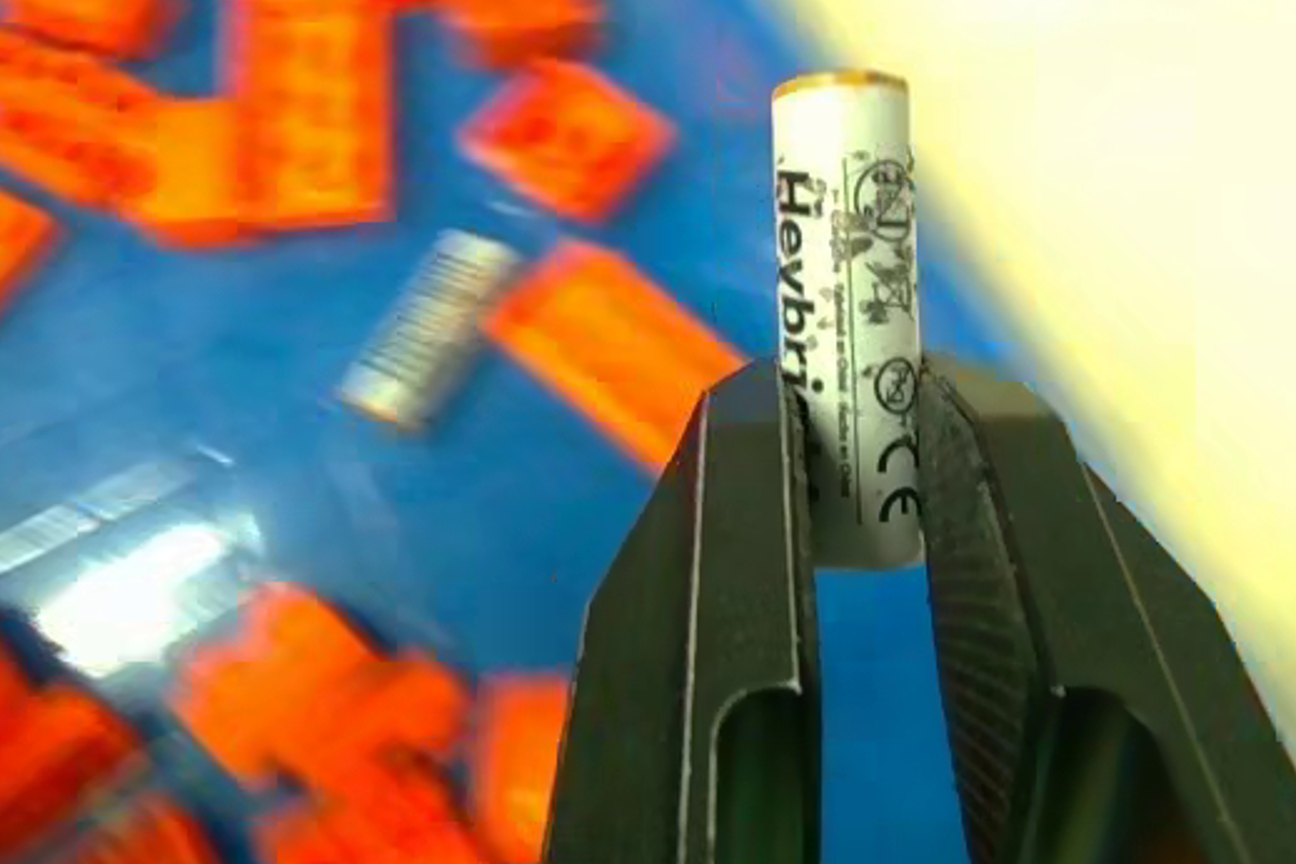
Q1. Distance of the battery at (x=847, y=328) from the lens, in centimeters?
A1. The battery at (x=847, y=328) sits about 9.2 cm away.

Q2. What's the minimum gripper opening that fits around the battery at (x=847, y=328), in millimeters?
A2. 13 mm

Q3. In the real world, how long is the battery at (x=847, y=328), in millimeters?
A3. Probably 46 mm.

